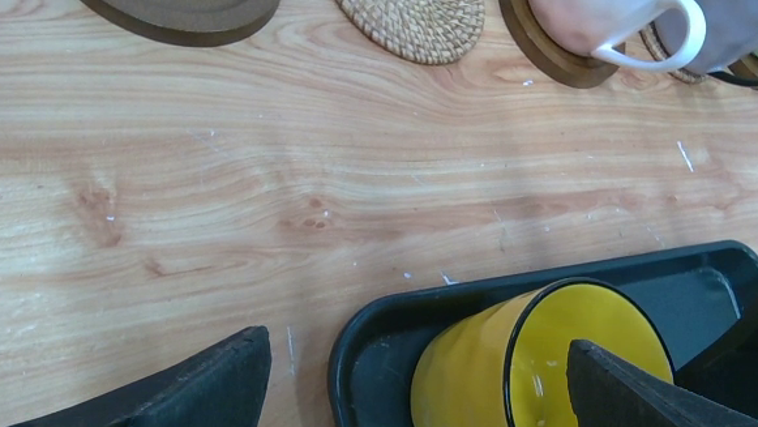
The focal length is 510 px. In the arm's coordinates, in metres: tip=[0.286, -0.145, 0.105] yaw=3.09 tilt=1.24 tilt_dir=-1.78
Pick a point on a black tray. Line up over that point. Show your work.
Black tray: pixel (693, 290)
Spot straight below the gripper: (338, 376)
Offset right in the picture ≈ 0.264 m
Offset up in the picture ≈ 0.087 m
Picture right, in the arm's axes = (cos(yaw), sin(yaw)) = (cos(3.09), sin(3.09)) = (-0.999, 0.052)
Picture up, in the arm's axes = (-sin(yaw), cos(yaw)) = (-0.052, -0.999)
Move = offset right × picture right + offset up × picture up = 0.264 × (-0.999, 0.052) + 0.087 × (-0.052, -0.999) = (-0.268, -0.073) m
New position = tip + move = (0.286, -0.145) + (-0.268, -0.073) = (0.018, -0.218) m
Distance to move = √((-0.268)² + (-0.073)²) = 0.278 m
Already lined up (within 0.02 m)? 0.278 ≥ 0.02, so no
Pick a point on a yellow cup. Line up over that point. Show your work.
Yellow cup: pixel (493, 417)
Spot straight below the gripper: (338, 376)
Offset right in the picture ≈ 0.041 m
Offset up in the picture ≈ -0.018 m
Picture right, in the arm's axes = (cos(yaw), sin(yaw)) = (cos(3.09), sin(3.09)) = (-0.999, 0.052)
Picture up, in the arm's axes = (-sin(yaw), cos(yaw)) = (-0.052, -0.999)
Move = offset right × picture right + offset up × picture up = 0.041 × (-0.999, 0.052) + (-0.018) × (-0.052, -0.999) = (-0.040, 0.020) m
New position = tip + move = (0.286, -0.145) + (-0.040, 0.020) = (0.246, -0.125) m
Distance to move = √((-0.040)² + 0.020²) = 0.045 m
Already lined up (within 0.02 m)? 0.045 ≥ 0.02, so no
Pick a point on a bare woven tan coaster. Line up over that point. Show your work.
Bare woven tan coaster: pixel (420, 9)
Spot straight below the gripper: (338, 376)
Offset right in the picture ≈ 0.034 m
Offset up in the picture ≈ 0.221 m
Picture right, in the arm's axes = (cos(yaw), sin(yaw)) = (cos(3.09), sin(3.09)) = (-0.999, 0.052)
Picture up, in the arm's axes = (-sin(yaw), cos(yaw)) = (-0.052, -0.999)
Move = offset right × picture right + offset up × picture up = 0.034 × (-0.999, 0.052) + 0.221 × (-0.052, -0.999) = (-0.045, -0.219) m
New position = tip + move = (0.286, -0.145) + (-0.045, -0.219) = (0.241, -0.364) m
Distance to move = √((-0.045)² + (-0.219)²) = 0.224 m
Already lined up (within 0.02 m)? 0.224 ≥ 0.02, so no
